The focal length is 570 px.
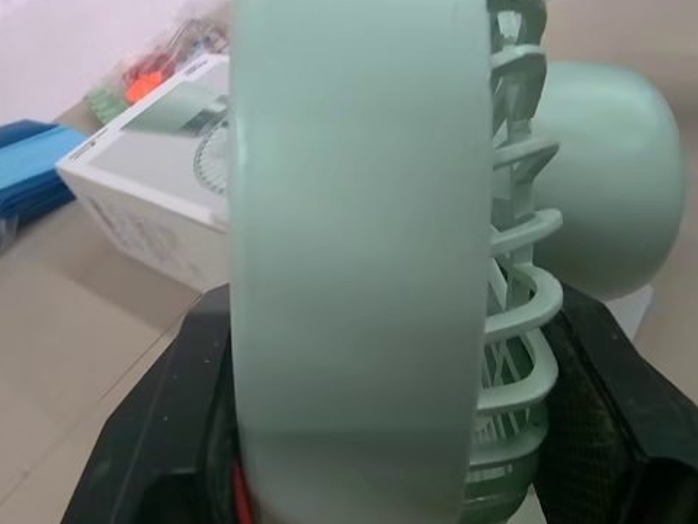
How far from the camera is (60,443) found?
0.32 m

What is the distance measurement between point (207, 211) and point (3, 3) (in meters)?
0.57

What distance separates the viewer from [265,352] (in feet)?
0.19

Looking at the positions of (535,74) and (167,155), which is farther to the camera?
(167,155)

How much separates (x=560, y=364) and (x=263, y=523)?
0.04m

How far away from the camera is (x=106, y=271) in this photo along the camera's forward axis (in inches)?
16.55

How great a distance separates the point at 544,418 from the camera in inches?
2.78

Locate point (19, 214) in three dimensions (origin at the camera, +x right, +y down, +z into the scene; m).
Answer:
(-0.266, -0.039, 0.459)

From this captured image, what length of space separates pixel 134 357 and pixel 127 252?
3.88 inches

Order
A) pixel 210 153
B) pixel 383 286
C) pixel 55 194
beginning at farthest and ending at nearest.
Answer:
pixel 55 194
pixel 210 153
pixel 383 286

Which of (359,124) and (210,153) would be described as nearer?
(359,124)

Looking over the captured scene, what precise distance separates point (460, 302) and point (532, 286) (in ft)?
0.06

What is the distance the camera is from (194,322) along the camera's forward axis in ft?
0.24

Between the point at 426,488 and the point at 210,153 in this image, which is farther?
the point at 210,153

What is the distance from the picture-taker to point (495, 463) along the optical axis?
0.07 metres

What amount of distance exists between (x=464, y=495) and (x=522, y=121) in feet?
0.15

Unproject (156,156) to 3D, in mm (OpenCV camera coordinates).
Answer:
(-121, -67, 357)

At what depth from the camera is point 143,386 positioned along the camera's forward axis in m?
0.07

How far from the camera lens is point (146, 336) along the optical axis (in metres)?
0.36

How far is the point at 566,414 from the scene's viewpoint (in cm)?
6.7

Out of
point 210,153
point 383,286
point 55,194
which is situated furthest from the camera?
point 55,194

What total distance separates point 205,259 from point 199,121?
10.1 cm

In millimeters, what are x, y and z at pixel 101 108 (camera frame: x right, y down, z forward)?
(-264, -164, 604)
